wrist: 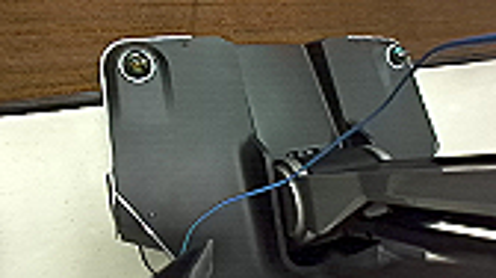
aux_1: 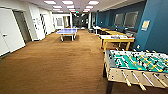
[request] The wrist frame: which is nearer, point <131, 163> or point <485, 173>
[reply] point <485, 173>
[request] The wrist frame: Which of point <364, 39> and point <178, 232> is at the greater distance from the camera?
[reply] point <364, 39>
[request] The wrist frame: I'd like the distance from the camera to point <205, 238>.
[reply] 38.5 centimeters
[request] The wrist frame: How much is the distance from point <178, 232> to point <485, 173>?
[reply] 34.8 centimeters
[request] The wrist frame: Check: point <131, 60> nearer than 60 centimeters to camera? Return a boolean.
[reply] true
